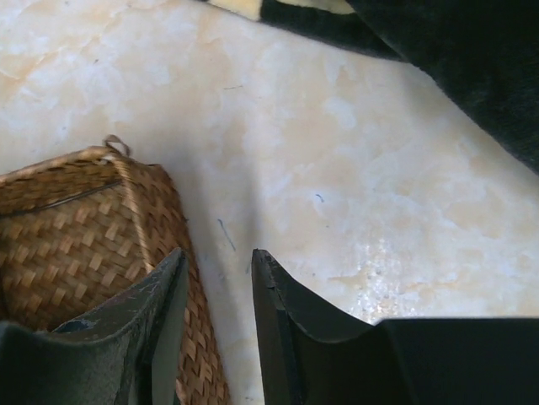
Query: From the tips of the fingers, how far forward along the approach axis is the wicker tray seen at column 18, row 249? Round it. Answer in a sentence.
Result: Measured along the approach axis, the fingertips are short of the wicker tray seen at column 18, row 249 by 7 centimetres.
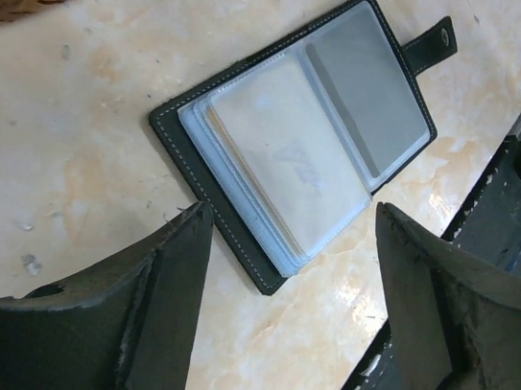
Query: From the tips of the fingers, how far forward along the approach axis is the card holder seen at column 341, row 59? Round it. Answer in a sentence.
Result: Measured along the approach axis, the fingertips are short of the card holder seen at column 341, row 59 by 11 centimetres.
